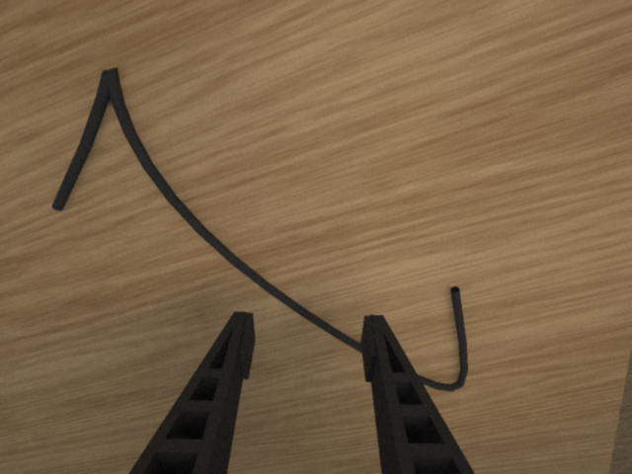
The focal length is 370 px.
the point at (522, 350) sideways distance from gripper (centimeters; use signs: + is right) = 12
the point at (119, 17) sideways distance from gripper (centimeters; use signs: + is right) = -6
the point at (522, 350) forward offset from the jaw tips along the approach axis (centimeters) = 4
the point at (290, 394) left or right of hand = left
depth reading for the point at (290, 394) (centimeters) = 24
the point at (119, 17) forward separation from the fingertips along the approach axis (centimeters) = 4
